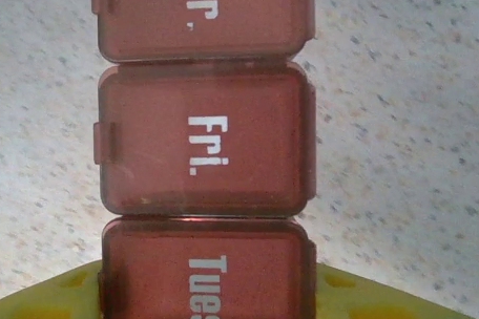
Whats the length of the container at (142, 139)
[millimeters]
I'd guess 41 millimeters.

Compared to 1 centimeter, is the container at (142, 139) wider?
Yep

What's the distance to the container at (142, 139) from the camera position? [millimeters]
Roughly 75 millimeters from the viewpoint.

